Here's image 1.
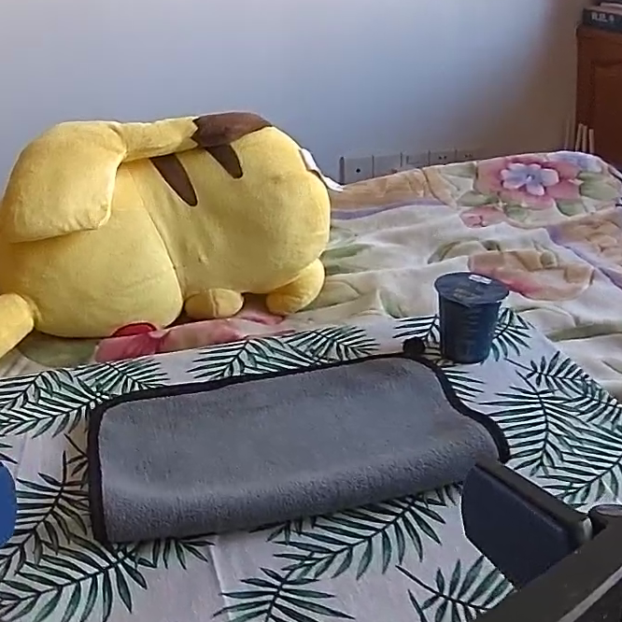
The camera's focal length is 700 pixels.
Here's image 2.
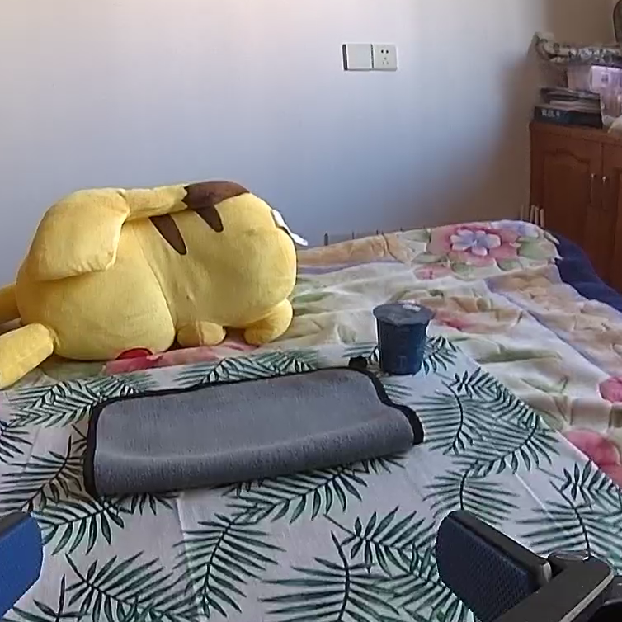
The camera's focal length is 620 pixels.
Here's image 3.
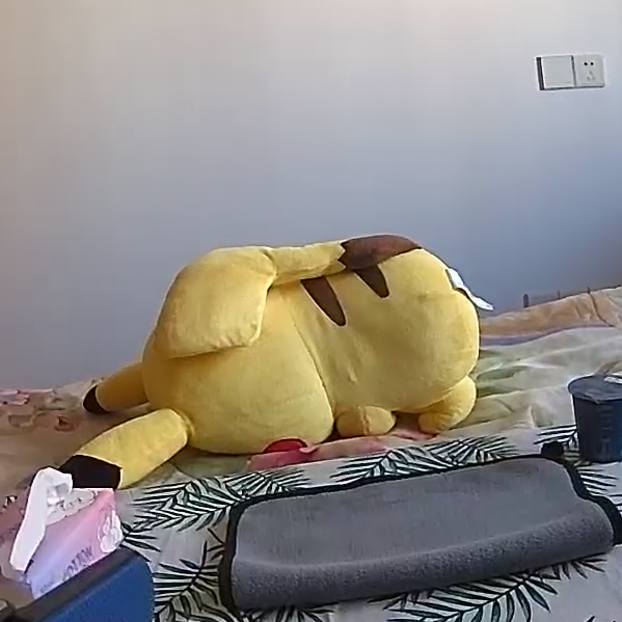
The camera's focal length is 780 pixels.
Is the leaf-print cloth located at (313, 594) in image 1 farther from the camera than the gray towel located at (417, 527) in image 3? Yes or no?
No.
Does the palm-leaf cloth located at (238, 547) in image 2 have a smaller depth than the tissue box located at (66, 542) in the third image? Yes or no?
Yes.
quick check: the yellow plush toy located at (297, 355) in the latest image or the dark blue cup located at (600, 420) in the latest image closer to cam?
The dark blue cup.
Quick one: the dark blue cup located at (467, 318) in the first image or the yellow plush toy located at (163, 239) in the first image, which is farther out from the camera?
The yellow plush toy.
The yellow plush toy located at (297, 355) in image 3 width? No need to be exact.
23 cm.
